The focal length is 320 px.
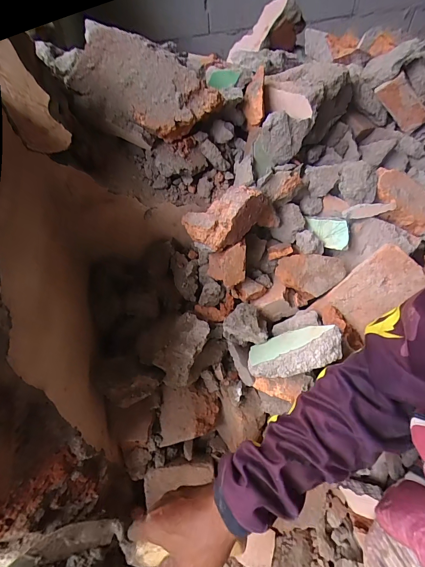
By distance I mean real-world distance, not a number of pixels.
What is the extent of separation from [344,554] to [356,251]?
0.456m

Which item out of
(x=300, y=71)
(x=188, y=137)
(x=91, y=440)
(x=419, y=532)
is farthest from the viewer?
(x=300, y=71)

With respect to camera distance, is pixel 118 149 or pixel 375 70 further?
pixel 375 70

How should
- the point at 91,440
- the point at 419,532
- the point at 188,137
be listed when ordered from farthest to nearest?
the point at 188,137 → the point at 91,440 → the point at 419,532

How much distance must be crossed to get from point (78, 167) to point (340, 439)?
1.384ft

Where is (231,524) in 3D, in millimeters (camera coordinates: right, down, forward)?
(18, 219, 287)

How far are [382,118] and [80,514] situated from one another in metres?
0.797

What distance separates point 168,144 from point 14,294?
0.307 metres

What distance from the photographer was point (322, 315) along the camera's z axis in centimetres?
44.1

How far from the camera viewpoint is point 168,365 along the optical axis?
0.414m

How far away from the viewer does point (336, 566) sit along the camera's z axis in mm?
464

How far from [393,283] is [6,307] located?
448 mm

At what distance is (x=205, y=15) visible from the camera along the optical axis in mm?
1224

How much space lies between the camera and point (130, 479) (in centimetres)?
49.6

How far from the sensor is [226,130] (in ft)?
1.605

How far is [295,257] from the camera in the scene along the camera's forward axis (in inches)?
18.29

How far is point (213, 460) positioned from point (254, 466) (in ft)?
0.729

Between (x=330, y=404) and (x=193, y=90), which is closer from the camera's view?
(x=330, y=404)

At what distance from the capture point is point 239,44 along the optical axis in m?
0.988

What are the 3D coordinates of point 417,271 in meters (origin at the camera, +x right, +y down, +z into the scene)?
(0.271, -0.016, 0.417)

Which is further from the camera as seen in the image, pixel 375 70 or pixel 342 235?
pixel 375 70

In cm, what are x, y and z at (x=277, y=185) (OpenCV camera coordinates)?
(10.1, -15.2, 49.2)

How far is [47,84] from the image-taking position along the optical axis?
13.51 inches
